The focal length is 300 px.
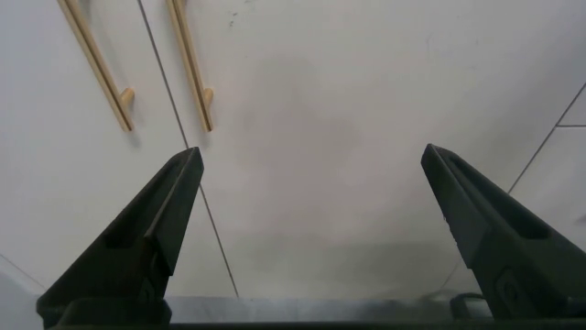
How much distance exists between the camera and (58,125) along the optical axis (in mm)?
323

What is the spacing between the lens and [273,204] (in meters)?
0.389

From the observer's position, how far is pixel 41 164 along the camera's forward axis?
14.41 inches

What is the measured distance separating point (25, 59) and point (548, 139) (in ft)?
1.680

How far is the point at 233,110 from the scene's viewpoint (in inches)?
11.37

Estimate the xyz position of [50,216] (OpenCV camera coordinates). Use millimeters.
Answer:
(-356, 71, 437)

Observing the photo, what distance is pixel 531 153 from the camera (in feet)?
1.040

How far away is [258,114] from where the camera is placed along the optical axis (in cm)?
29.0

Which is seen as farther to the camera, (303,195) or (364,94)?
(303,195)

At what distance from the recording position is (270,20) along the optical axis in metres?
0.234

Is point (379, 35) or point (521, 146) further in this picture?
point (521, 146)

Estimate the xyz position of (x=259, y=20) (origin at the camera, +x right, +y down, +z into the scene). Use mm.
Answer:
(-26, -117, 236)

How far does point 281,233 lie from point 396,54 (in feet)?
0.947

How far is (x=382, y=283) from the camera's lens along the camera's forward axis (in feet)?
1.852

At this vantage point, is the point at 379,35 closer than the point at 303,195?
Yes

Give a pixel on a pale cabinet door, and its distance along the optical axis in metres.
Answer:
(348, 128), 0.298 metres

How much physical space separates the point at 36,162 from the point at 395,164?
1.411 ft

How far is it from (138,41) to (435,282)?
0.599 metres
